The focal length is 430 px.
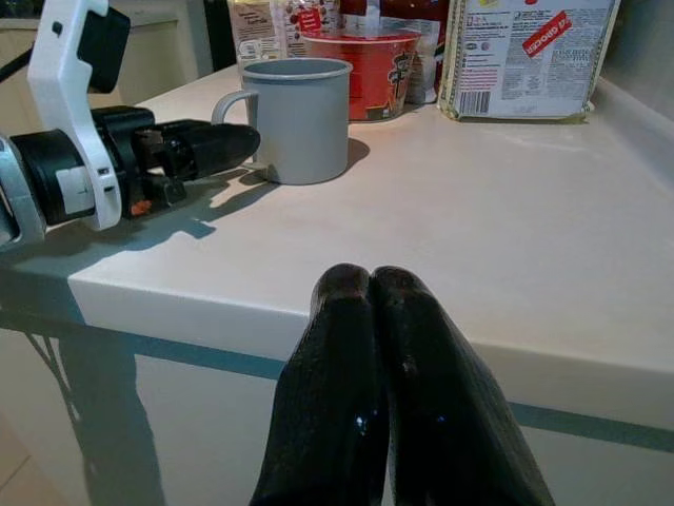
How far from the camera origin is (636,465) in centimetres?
21.3

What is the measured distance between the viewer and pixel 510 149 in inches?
14.88

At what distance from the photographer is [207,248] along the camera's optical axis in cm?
24.9

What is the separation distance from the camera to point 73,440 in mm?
354

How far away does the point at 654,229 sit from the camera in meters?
0.26

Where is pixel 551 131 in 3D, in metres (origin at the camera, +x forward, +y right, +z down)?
(0.415, 0.208, -0.115)

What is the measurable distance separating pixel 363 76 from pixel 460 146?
12.4cm

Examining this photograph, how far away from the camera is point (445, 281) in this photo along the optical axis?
216mm

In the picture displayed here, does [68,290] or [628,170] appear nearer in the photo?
[68,290]

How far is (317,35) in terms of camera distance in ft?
1.55

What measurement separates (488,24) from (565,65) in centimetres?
8.4

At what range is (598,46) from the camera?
1.300ft

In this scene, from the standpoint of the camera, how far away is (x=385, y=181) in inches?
12.83

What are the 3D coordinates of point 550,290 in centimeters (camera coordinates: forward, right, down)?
(20.9, 10.4, 2.0)

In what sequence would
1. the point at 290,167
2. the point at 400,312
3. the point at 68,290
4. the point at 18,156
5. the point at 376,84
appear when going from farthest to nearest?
the point at 376,84, the point at 290,167, the point at 68,290, the point at 18,156, the point at 400,312

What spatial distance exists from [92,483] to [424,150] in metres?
0.43

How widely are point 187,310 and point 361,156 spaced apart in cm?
21.3

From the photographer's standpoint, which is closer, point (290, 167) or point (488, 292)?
point (488, 292)

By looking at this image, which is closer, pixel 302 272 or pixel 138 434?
pixel 302 272

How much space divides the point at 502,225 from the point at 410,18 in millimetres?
332

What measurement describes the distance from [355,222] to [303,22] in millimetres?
364

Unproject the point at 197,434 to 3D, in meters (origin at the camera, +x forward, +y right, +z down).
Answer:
(0.307, -0.100, 0.132)

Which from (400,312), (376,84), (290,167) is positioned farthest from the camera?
(376,84)
